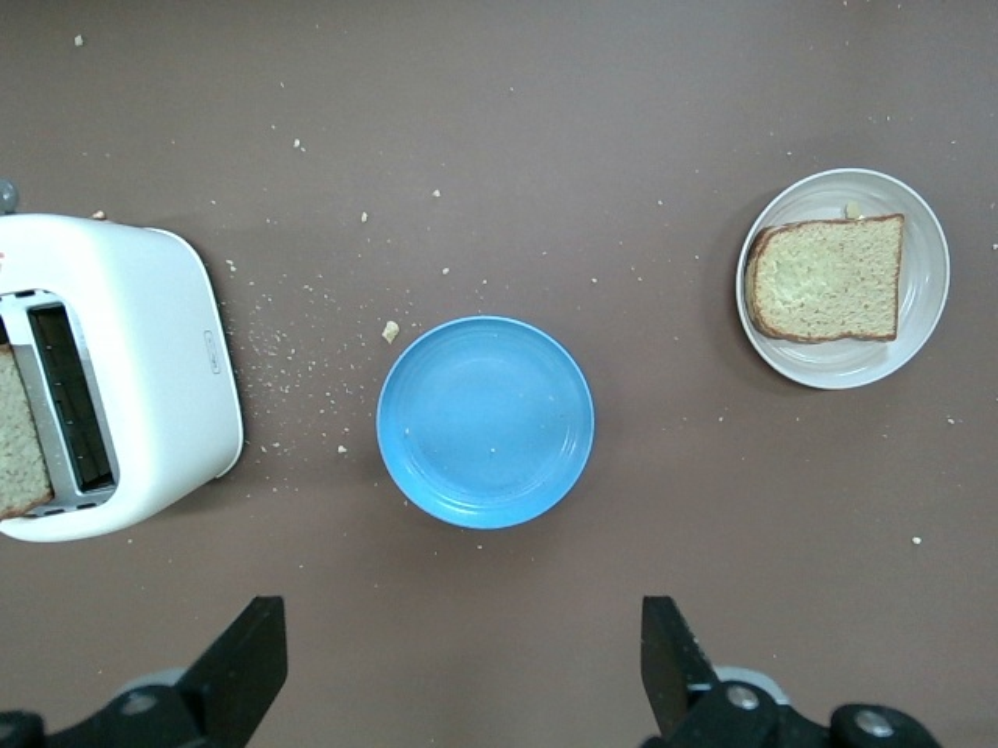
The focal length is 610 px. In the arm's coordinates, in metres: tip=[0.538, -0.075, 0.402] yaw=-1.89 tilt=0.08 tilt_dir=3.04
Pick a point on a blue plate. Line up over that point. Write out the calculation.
Blue plate: pixel (487, 429)
Going straight down, the gripper lands at: (486, 377)
Error right in the picture ≈ 0.000 m
Error up in the picture ≈ -0.050 m
Picture right, in the arm's axes = (cos(yaw), sin(yaw)) = (cos(-1.89), sin(-1.89)) = (-0.314, -0.949)
Picture up, in the arm's axes = (-sin(yaw), cos(yaw)) = (0.949, -0.314)
Move = error right · picture right + error up · picture up = 0.000 · (-0.314, -0.949) + (-0.050) · (0.949, -0.314) = (-0.047, 0.016) m
Goal = tip + move = (0.538, -0.075) + (-0.047, 0.016) = (0.491, -0.059) m
Distance to move = √((-0.047)² + 0.016²) = 0.050 m
Already lined up (within 0.02 m)? 0.050 ≥ 0.02, so no
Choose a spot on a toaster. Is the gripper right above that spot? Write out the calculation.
Toaster: pixel (109, 310)
Going straight down, the gripper lands at: (486, 377)
Error right in the picture ≈ -0.246 m
Error up in the picture ≈ 0.073 m
Picture right, in the arm's axes = (cos(yaw), sin(yaw)) = (cos(-1.89), sin(-1.89)) = (-0.314, -0.949)
Picture up, in the arm's axes = (-sin(yaw), cos(yaw)) = (0.949, -0.314)
Move = error right · picture right + error up · picture up = -0.246 · (-0.314, -0.949) + 0.073 · (0.949, -0.314) = (0.147, 0.211) m
Goal = tip + move = (0.538, -0.075) + (0.147, 0.211) = (0.685, 0.136) m
Distance to move = √(0.147² + 0.211²) = 0.257 m
Lined up (within 0.02 m)? 0.257 ≥ 0.02, so no
